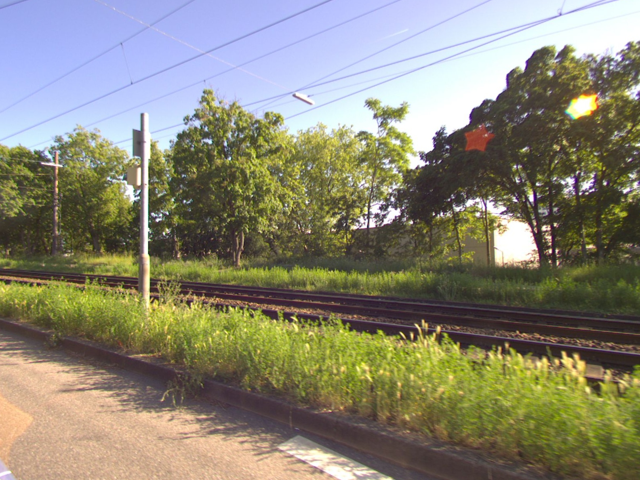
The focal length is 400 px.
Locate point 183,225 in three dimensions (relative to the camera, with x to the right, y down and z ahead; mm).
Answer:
(-9578, -966, 27515)

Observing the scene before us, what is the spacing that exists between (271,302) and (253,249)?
2308cm

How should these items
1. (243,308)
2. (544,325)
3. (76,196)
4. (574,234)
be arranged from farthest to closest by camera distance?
(76,196)
(574,234)
(243,308)
(544,325)

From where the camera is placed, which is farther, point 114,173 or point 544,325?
point 114,173

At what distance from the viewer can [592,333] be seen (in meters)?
7.82

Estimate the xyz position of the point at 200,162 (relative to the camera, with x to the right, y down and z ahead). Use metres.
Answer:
(-6.84, -4.32, 22.60)

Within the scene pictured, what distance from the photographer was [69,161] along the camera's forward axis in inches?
1618

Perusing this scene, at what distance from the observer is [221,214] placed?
25493 mm

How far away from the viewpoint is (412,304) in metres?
10.9

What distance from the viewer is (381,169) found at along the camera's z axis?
35.9 m

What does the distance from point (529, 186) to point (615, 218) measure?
190 inches

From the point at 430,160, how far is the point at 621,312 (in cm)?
1734

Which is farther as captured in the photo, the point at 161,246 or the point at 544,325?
the point at 161,246

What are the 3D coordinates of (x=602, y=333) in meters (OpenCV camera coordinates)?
(5.21, 1.69, 7.90)

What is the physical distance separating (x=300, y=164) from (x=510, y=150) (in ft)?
82.4

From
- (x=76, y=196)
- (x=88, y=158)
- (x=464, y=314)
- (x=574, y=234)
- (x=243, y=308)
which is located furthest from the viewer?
(x=88, y=158)

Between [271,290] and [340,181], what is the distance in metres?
33.8

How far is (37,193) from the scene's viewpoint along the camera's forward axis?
132 ft

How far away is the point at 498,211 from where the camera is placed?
94.8 feet

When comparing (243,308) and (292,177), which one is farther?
(292,177)

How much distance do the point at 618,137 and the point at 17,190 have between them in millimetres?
54126

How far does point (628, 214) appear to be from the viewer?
19.7 m

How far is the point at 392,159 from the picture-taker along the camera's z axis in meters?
32.9
